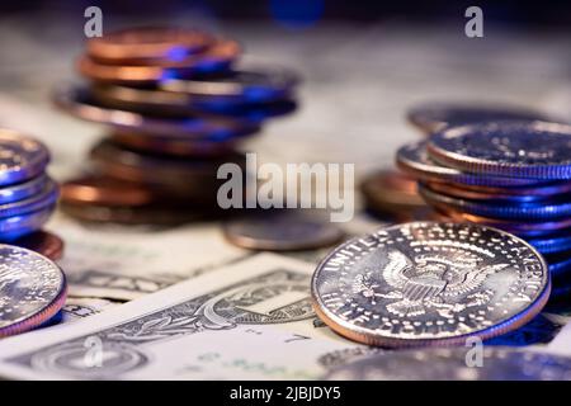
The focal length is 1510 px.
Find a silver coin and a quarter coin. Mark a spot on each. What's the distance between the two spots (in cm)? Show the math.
Silver coin: pixel (430, 286), depth ≈ 18.0 cm
Quarter coin: pixel (447, 174), depth ≈ 18.9 cm
Difference in the image plane ≈ 1.4 cm
Depth difference = 18.9 − 18.0 = 0.9 cm
Straight-line distance = √(difference in the image plane² + depth difference²) = √(1.4² + 0.9²) = 1.7 cm
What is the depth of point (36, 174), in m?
0.196
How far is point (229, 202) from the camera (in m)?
0.234
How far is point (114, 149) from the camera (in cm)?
23.2
